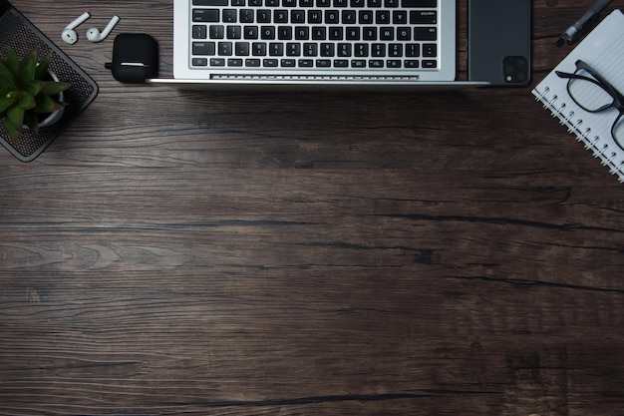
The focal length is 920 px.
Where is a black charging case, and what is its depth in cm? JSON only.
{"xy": [134, 58], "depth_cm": 102.5}
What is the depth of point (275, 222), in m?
1.05
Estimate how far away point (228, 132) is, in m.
1.05
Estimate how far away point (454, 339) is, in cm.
104.9
